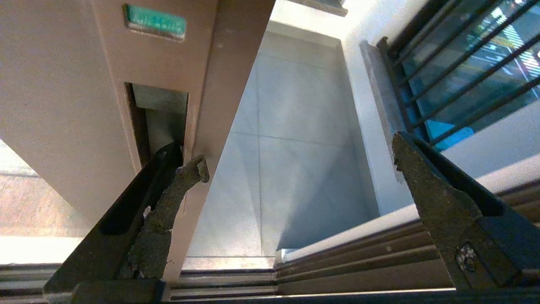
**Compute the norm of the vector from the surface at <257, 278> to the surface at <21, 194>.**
Approx. 1.03 metres

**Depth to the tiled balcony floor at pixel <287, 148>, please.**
Approx. 1.62 metres

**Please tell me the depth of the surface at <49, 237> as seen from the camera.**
Approx. 1.03 metres

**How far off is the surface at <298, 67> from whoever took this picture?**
Approx. 1.98 metres

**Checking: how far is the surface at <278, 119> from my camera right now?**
Approx. 1.69 metres

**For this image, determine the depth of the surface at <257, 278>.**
Approx. 1.22 metres

